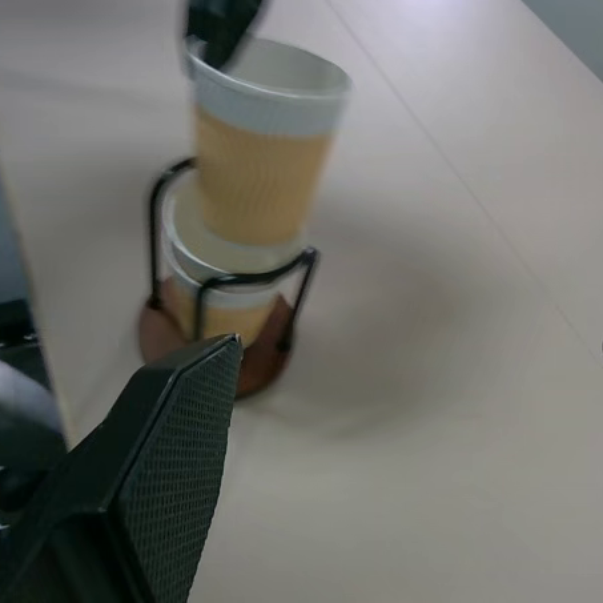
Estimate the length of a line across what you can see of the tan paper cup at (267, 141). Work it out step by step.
Actual size ≈ 6.0 cm
Opposite edges: (197, 147), (332, 136)
Size in the image = √((332 − 197)² + (147 − 136)²) = 135 px
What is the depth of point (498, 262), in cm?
50.0
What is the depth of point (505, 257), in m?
0.508
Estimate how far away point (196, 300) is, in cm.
26.1
